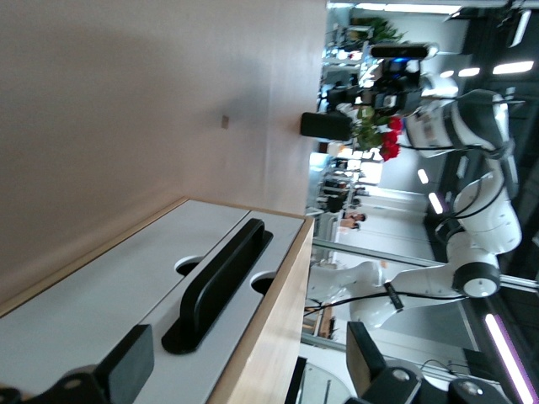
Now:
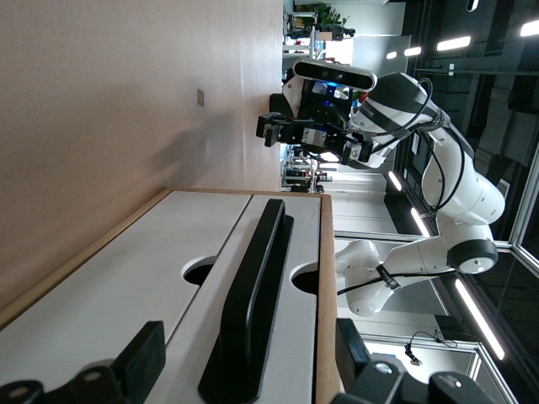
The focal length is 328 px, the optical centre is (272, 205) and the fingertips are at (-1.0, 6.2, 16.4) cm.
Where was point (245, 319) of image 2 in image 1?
[196, 301]
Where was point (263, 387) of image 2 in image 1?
[201, 345]
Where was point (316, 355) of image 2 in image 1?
[244, 333]
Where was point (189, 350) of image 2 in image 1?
[163, 316]
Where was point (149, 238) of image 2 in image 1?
[160, 237]
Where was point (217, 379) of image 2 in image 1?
[174, 335]
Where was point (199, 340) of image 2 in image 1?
[171, 311]
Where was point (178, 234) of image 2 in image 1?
[182, 236]
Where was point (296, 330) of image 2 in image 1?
[238, 316]
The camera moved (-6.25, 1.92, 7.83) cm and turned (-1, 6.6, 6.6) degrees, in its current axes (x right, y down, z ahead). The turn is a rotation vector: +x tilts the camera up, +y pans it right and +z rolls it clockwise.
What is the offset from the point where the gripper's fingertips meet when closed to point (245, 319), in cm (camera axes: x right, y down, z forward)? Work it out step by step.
In image 1: (196, 301)
Lens distortion: small
Corrected for the turn = (196, 301) rotated by (1, -6.6, -6.6) degrees = (167, 308)
Disparity in x = 167 - 245 = -78 px
Pixels from centre = 167 - 272 = -105 px
Depth = (focal length * move right - pixels from centre * move ahead) / disparity = (328 * (-6.25) - (-105) * 7.83) / (-78) = (-2050 - (-822.15)) / (-78) = -1227.85 / (-78) = 15.7 cm
Right of the camera = (x - centre x) * depth / focal length = (245 - 272) * 15.7 / 328 = -1.3 cm
Down from the camera = (y - centre y) * depth / focal length = (319 - 205) * 15.7 / 328 = 5.5 cm
From the fingertips = (right, down, depth) - fingertips = (-1.3, 5.5, 15.7) - (-1.0, 6.2, 16.4) = (-0.3, -0.7, -0.7) cm
If I closed now, would that point be between the fingertips? yes
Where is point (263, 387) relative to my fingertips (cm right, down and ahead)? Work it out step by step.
In image 1: (201, 345)
Lens distortion: small
Corrected for the turn = (201, 345) rotated by (1, -6.6, -6.6) degrees = (178, 352)
Disparity in x = 178 - 263 = -85 px
Pixels from centre = 178 - 272 = -94 px
Depth = (focal length * move right - pixels from centre * move ahead) / disparity = (328 * (-6.25) - (-94) * 7.83) / (-85) = (-2050 - (-736.02)) / (-85) = -1313.98 / (-85) = 15.5 cm
Right of the camera = (x - centre x) * depth / focal length = (263 - 272) * 15.5 / 328 = -0.4 cm
Down from the camera = (y - centre y) * depth / focal length = (387 - 205) * 15.5 / 328 = 8.6 cm
From the fingertips = (right, down, depth) - fingertips = (-0.4, 8.6, 15.5) - (-1.0, 6.2, 16.4) = (0.6, 2.4, -0.9) cm
If I closed now, would that point be between the fingertips? no
